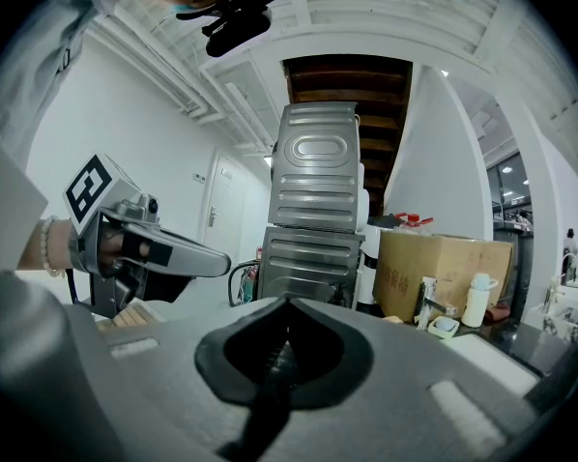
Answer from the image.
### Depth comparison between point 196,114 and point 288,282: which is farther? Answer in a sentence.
Point 196,114 is more distant.

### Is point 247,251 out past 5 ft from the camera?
yes

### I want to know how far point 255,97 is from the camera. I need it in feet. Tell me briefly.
4.8 ft from the camera.

